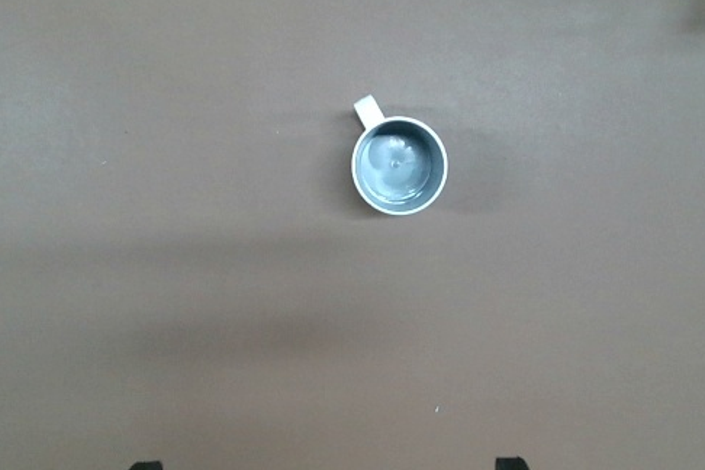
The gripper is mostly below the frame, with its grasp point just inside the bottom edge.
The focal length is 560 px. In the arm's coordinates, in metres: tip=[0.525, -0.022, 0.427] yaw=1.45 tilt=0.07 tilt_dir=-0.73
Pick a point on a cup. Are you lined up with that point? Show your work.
Cup: at (399, 155)
Spot straight below the gripper: (371, 249)
Gap right in the picture: about 0.029 m
Gap up in the picture: about 0.095 m
Picture right, in the arm's axes = (cos(yaw), sin(yaw)) = (cos(1.45), sin(1.45)) = (0.121, 0.993)
Picture up, in the arm's axes = (-sin(yaw), cos(yaw)) = (-0.993, 0.121)
Move = gap right * picture right + gap up * picture up = 0.029 * (0.121, 0.993) + 0.095 * (-0.993, 0.121) = (-0.091, 0.040) m
Target = tip + move = (0.525, -0.022) + (-0.091, 0.040) = (0.434, 0.018) m
Distance to move = sqrt((-0.091)^2 + 0.040^2) = 0.099 m
Lined up (within 0.02 m)? 0.099 >= 0.02, so no
